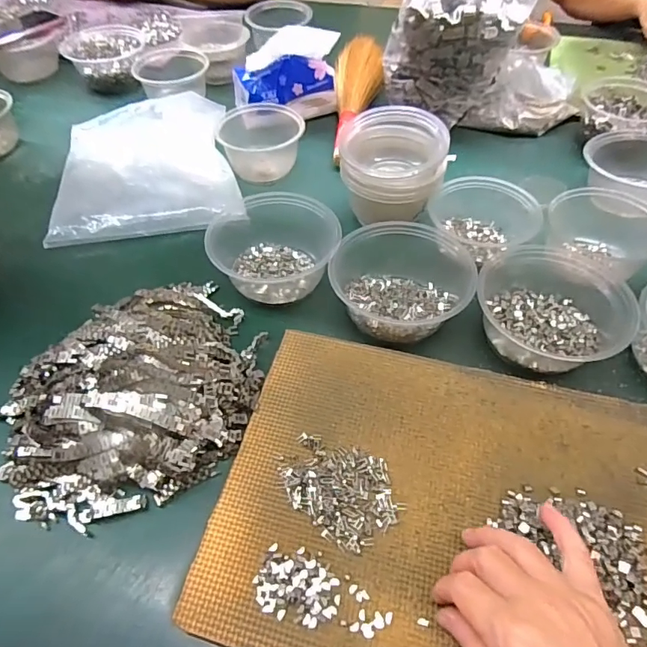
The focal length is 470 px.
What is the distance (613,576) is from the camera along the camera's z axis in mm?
320

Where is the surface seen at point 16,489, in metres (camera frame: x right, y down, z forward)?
(-0.242, 0.131, 0.361)

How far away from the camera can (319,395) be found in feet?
1.392

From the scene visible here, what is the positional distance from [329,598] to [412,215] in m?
0.417

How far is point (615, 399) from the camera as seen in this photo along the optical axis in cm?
42.1

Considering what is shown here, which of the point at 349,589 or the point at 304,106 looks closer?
the point at 349,589

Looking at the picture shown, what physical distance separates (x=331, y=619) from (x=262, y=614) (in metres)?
0.046

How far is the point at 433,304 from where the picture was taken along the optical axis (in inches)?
18.66

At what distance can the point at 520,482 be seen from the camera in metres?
0.372

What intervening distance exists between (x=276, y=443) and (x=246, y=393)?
58 mm

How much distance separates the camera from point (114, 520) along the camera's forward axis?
360 mm

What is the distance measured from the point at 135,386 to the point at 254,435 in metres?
0.106

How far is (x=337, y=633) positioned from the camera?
30.3 centimetres

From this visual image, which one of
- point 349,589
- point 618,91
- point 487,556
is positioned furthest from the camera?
point 618,91

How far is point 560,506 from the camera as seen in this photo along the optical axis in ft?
1.157

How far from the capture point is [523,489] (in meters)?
0.368

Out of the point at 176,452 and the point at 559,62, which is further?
the point at 559,62

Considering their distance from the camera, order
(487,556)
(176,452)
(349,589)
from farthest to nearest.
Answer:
(176,452) > (349,589) > (487,556)

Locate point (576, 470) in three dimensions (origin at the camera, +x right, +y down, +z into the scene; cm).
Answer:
(20.1, 11.8, 38.2)

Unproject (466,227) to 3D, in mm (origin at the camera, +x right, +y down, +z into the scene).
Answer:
(165, -111, 561)

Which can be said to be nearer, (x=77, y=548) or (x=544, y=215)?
(x=77, y=548)

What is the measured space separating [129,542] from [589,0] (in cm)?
110.4

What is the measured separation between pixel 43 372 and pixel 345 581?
29.8cm
